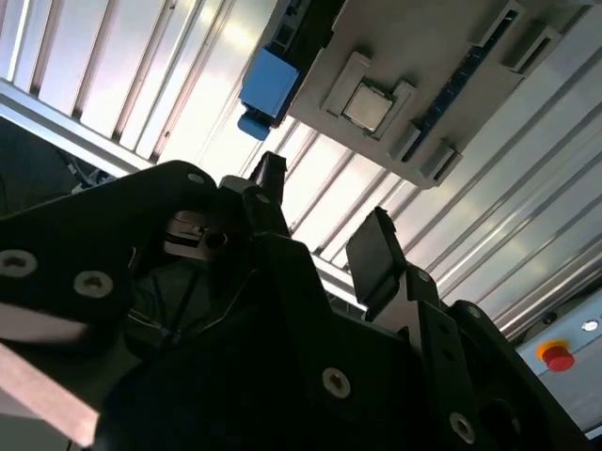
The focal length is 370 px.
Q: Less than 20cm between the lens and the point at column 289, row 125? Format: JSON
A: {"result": false}
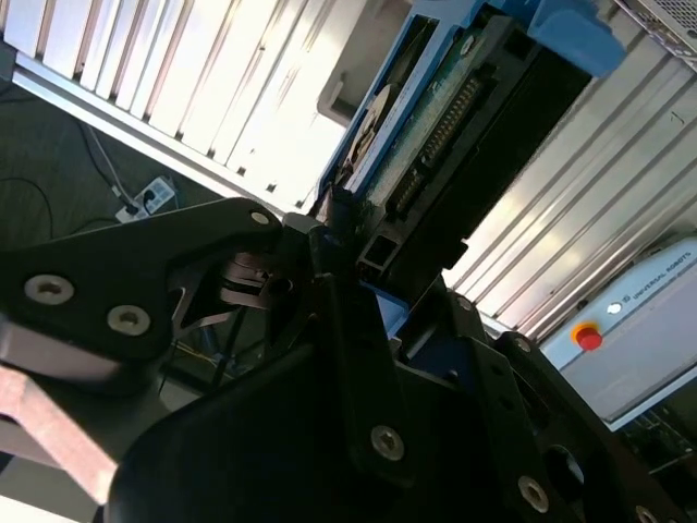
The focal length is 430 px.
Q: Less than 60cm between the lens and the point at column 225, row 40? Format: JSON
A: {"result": true}
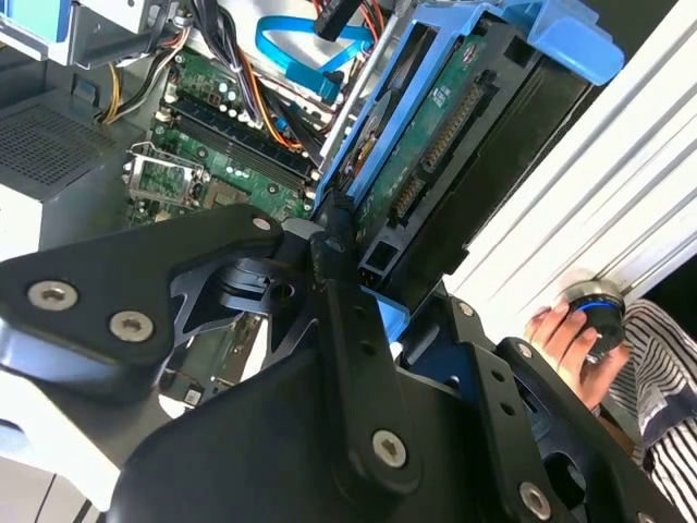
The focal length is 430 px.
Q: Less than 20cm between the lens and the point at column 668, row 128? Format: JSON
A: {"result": false}
